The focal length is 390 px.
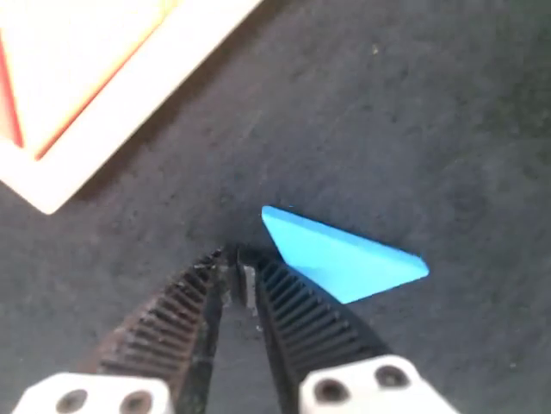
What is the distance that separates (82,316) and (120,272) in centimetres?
2.3

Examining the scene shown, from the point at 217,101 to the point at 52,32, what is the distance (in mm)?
39

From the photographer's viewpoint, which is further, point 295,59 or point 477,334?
point 477,334

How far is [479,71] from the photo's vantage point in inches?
3.57

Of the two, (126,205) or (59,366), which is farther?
(59,366)

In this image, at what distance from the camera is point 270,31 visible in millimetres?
88

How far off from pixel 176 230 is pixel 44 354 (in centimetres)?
7.2

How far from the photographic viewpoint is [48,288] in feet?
0.405

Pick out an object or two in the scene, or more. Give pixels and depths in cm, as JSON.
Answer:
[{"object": "blue triangle", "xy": [340, 254], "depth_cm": 11.0}]

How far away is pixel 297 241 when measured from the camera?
11.0cm

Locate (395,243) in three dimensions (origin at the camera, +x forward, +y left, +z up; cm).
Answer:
(11.1, -3.6, -1.2)

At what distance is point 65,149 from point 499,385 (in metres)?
0.158

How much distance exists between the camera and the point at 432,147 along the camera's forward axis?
0.324ft

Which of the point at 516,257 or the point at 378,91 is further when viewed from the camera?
the point at 516,257

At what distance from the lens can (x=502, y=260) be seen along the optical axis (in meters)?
0.114

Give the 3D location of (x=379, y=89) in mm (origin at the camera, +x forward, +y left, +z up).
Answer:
(93, -26, 27)

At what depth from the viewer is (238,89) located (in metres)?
0.093

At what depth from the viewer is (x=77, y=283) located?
0.122 meters
